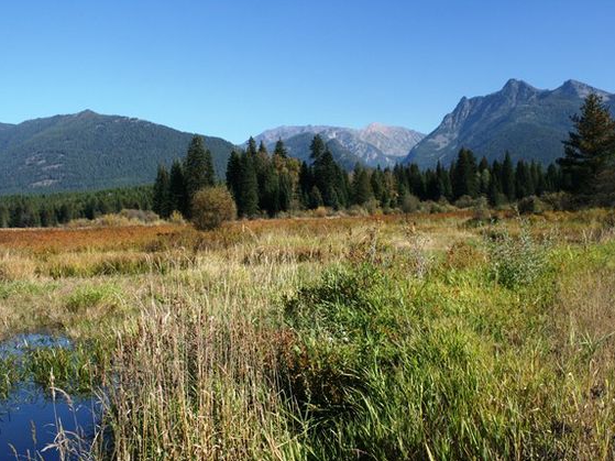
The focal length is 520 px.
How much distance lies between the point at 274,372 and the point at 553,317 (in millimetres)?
2926

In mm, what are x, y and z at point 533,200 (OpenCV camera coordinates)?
(14944, -1969, 34356)

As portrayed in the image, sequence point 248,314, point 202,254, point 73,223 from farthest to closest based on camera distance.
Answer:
point 73,223 > point 202,254 > point 248,314

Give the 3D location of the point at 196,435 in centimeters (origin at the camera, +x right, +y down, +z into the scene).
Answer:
(-71, 131, 333)

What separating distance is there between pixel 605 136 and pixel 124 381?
1570 inches

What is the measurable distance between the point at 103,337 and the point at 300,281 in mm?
2783

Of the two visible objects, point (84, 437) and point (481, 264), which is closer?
point (84, 437)

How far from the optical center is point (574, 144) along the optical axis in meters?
37.6

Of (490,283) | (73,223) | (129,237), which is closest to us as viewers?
(490,283)

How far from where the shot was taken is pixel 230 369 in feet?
13.0

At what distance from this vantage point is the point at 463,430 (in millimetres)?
2800

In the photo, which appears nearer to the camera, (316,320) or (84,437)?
(84,437)

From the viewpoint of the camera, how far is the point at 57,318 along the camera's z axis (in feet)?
25.5

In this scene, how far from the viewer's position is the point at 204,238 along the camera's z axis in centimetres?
1678

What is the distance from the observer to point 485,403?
2913 millimetres

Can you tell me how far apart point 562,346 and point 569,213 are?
22.1 meters

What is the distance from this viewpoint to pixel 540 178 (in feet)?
249

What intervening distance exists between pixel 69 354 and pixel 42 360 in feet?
0.92

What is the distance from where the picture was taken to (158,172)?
64949 mm

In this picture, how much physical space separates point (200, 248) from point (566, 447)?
13.7m

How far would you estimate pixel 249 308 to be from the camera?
5.05 meters

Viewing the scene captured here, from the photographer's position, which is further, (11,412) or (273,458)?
(11,412)

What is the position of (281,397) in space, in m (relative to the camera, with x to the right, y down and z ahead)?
(-0.21, 1.31, 4.07)
